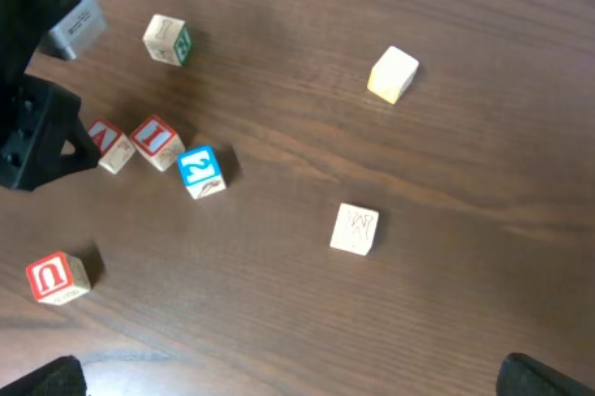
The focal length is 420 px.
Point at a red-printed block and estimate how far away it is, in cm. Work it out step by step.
Pixel: (56, 274)
Opposite edges: (46, 257), (68, 301)
Span in the image = √((68 − 46)² + (301 − 257)²) = 49 px
Real span ≈ 3.9 cm
Depth = focal length × real span / span in the image = 420 × 3.9 / 49 = 33.4 cm
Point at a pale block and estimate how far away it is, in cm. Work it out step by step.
Pixel: (354, 233)
Opposite edges: (349, 250), (360, 207)
Span in the image = √((360 − 349)² + (250 − 207)²) = 44 px
Real span ≈ 3.4 cm
Depth = focal length × real span / span in the image = 420 × 3.4 / 44 = 32.5 cm
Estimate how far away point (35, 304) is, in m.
0.347
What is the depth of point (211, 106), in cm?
39.1
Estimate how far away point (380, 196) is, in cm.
36.2
